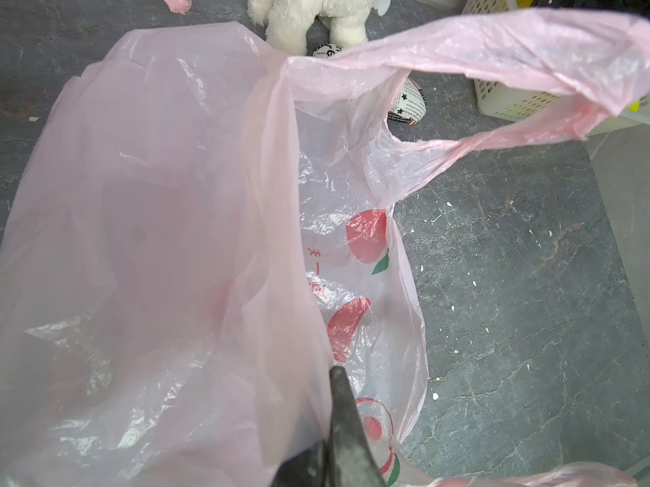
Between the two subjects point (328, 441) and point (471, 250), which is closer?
point (328, 441)

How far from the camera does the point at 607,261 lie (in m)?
0.483

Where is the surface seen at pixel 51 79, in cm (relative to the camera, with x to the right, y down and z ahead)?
(-24.7, -13.9, 24.3)

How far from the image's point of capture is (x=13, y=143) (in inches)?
8.87

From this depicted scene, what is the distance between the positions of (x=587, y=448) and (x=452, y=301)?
0.277m

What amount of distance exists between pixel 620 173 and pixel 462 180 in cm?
42.1

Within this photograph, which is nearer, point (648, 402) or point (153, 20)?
point (153, 20)

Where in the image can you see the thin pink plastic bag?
(150, 253)

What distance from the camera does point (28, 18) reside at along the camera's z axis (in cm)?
24.7

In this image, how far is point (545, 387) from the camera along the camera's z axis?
373 millimetres

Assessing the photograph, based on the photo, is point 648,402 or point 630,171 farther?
point 630,171

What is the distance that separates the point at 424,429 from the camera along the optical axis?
0.303 meters

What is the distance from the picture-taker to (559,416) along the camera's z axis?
1.220 ft

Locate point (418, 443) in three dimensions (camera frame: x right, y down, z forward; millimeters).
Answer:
(100, 199, 297)

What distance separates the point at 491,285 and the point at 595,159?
0.435m

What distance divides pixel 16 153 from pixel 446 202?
1.480 feet

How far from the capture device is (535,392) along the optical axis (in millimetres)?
366

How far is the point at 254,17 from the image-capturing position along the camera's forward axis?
1.044 feet
